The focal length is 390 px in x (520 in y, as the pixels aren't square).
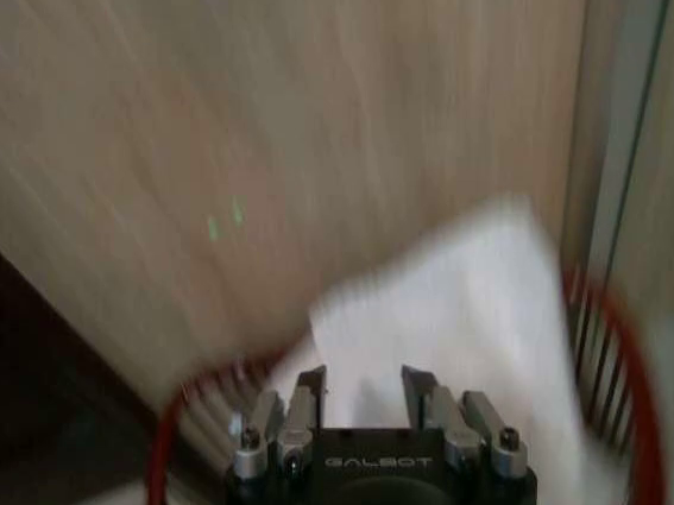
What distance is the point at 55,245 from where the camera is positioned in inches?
12.98

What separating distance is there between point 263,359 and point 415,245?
0.179 metres

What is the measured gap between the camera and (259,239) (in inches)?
13.62

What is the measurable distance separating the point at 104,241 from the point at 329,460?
290 mm

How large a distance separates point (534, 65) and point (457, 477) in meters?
0.260

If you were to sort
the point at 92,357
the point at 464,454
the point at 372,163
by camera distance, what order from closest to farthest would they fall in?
the point at 464,454
the point at 372,163
the point at 92,357

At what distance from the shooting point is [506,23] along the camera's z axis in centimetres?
27.3

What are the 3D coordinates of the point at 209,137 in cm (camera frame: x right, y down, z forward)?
(-9.6, -6.6, 29.4)

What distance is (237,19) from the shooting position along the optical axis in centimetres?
25.6

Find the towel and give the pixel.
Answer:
(363, 383)

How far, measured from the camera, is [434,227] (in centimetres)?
35.9

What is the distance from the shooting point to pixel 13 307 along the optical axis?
0.342 meters

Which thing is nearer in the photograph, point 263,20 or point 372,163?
point 263,20

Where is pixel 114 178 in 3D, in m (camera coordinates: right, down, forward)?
(-0.173, -0.043, 0.304)

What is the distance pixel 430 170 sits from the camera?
0.328 metres

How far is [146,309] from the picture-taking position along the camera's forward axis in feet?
1.230

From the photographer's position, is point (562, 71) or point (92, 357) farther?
point (92, 357)

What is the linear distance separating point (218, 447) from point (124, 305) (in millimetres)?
201
